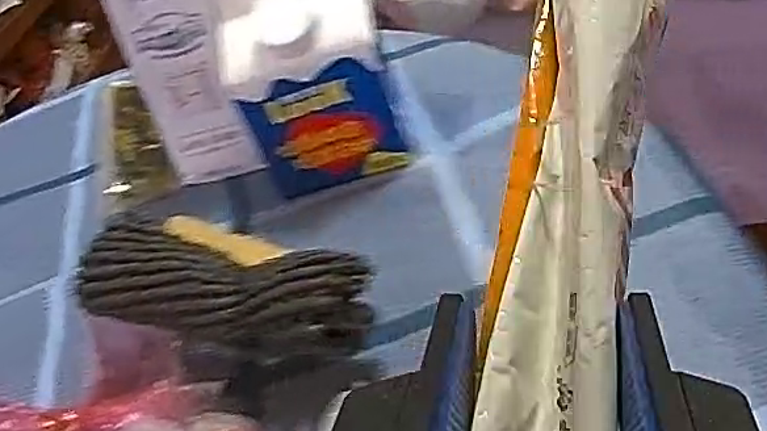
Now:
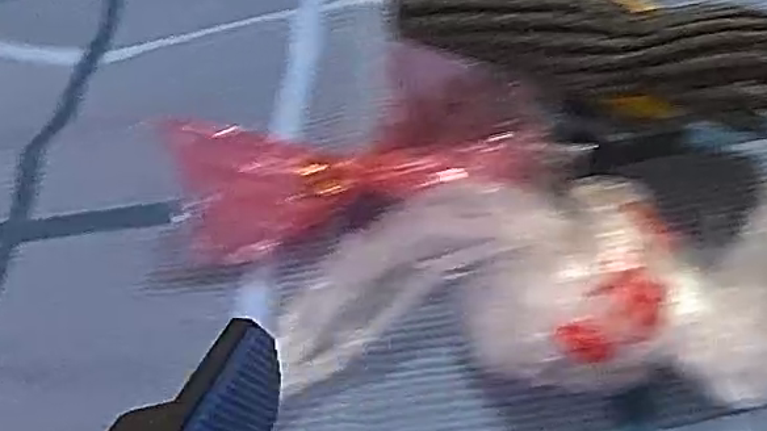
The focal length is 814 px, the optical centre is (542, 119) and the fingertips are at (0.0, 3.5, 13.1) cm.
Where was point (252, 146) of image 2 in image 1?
out of view
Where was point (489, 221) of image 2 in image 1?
out of view
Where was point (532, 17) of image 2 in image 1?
[164, 290]
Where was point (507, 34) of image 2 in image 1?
[150, 305]
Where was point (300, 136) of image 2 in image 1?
[51, 392]
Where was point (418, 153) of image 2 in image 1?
[114, 401]
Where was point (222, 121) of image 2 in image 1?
out of view
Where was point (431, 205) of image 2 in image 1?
out of view
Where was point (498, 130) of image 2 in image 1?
[165, 377]
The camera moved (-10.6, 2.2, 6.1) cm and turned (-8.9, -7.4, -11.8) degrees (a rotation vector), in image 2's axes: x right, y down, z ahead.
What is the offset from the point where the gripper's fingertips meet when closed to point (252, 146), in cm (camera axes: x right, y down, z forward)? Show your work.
Match in image 1: out of view, so can't triangulate
Estimated depth ≈ 22.4 cm
Right of the camera ≈ -8.3 cm
Down from the camera ≈ 0.8 cm
From the fingertips = (right, down, depth) - fingertips = (-8.3, 0.8, 22.4) - (0.0, 3.5, 13.1) = (-8.3, -2.7, 9.3) cm
Between the fingers? no
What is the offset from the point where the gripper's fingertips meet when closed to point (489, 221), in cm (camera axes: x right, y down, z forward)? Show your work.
Match in image 1: out of view, so can't triangulate
Estimated depth ≈ 20.6 cm
Right of the camera = (x - centre x) · depth / focal length = (489 - 542) · 20.6 / 814 = -1.3 cm
Down from the camera = (y - centre y) · depth / focal length = (221 - 119) · 20.6 / 814 = 2.6 cm
From the fingertips = (right, down, depth) - fingertips = (-1.3, 2.6, 20.6) - (0.0, 3.5, 13.1) = (-1.3, -0.9, 7.5) cm
Between the fingers? no
